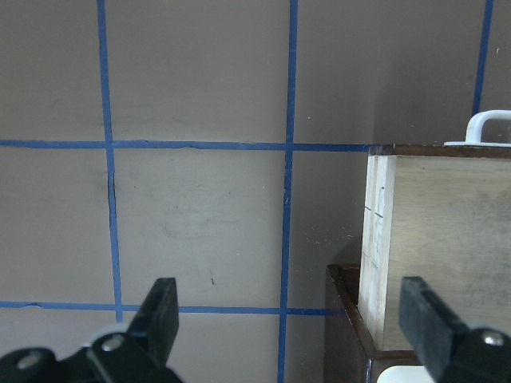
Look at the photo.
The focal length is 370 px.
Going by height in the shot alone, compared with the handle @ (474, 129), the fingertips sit lower.
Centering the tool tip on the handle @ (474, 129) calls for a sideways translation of 224 mm to the right.
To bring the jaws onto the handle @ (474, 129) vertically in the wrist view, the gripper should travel 52 mm up.
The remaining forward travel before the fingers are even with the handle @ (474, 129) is 286 mm.
